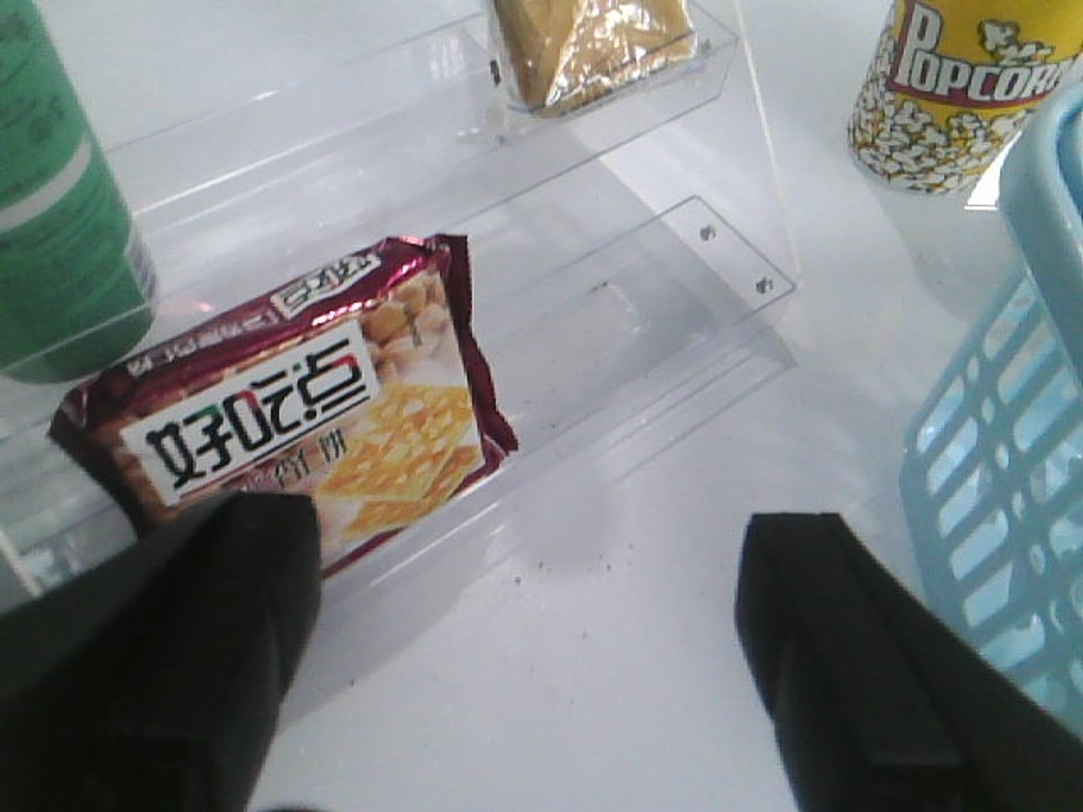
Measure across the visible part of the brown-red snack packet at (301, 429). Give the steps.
True size ≈ 13.6 cm
Edges: (127, 512), (477, 346)
Size in pixels = √((477 - 127)² + (512 - 346)²) = 387 px
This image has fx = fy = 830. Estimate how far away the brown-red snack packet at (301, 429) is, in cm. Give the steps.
Depth = focal length × true size / size in pixels = 830 × 13.6 / 387 = 29.2 cm
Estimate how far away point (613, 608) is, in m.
0.360
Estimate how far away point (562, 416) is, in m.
0.411
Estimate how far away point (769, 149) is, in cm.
52.9
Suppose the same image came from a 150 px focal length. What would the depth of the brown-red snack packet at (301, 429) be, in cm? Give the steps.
Depth = focal length × true size / size in pixels = 150 × 13.6 / 387 = 5.3 cm
